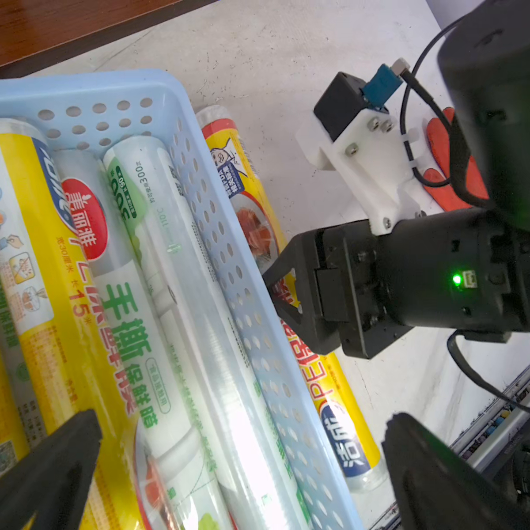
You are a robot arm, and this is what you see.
Is the light blue basket at (89, 109) found on the right side of the jaws from the camera's view?
Answer:
No.
How far up or down in the gripper frame must the TCP shift to be aligned with the light blue basket at (89, 109)?
Answer:
8.3 centimeters up.
